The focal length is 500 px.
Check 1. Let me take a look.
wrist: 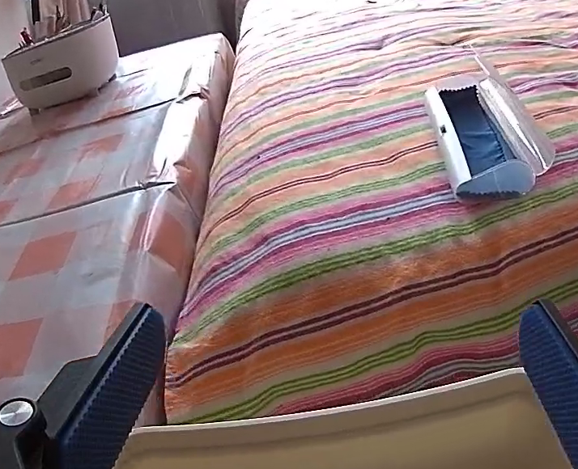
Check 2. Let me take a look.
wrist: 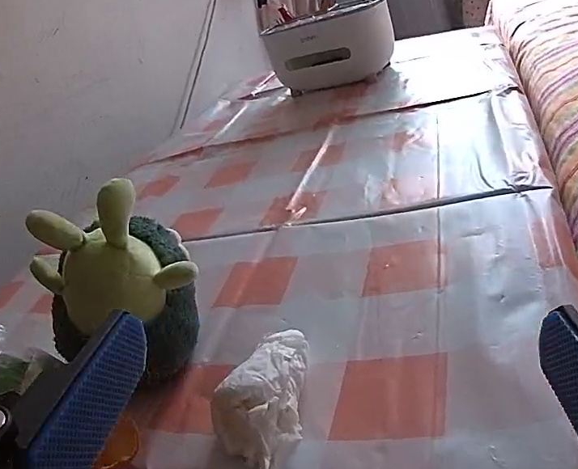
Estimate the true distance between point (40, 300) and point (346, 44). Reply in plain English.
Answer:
My estimate is 54.9 centimeters.
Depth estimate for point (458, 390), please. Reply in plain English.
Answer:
It's 22.6 centimeters away.
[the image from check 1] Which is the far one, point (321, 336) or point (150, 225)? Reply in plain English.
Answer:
point (150, 225)
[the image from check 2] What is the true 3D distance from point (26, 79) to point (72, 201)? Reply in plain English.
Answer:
Roughly 23.9 centimeters.
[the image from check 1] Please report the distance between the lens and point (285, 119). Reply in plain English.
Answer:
Close to 48.6 centimeters.
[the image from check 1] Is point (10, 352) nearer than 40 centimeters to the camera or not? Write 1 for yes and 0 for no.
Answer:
1
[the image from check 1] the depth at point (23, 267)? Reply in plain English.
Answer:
37.3 centimeters, roughly.
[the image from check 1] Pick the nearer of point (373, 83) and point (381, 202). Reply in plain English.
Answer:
Point (381, 202) is nearer the lens.
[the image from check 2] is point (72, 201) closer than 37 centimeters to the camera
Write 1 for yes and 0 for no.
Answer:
0
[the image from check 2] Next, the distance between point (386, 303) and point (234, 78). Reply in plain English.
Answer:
My estimate is 124.2 centimeters.
